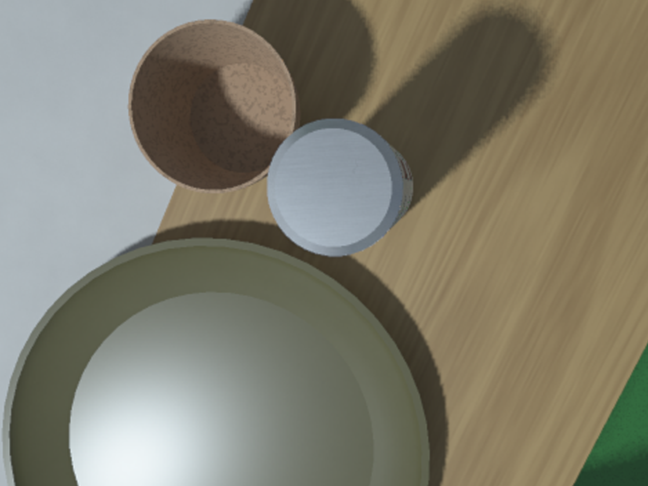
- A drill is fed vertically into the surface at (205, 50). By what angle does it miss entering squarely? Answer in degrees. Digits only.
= 79
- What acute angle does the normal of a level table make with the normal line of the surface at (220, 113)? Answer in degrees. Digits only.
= 0
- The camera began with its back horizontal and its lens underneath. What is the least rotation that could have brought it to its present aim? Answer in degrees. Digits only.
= 10
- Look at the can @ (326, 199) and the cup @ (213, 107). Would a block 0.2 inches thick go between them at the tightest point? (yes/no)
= Yes
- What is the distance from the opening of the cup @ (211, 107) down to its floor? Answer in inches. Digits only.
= 2.2
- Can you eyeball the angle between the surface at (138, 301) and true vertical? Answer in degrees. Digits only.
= 68
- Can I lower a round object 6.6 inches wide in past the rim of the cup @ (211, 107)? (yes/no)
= No
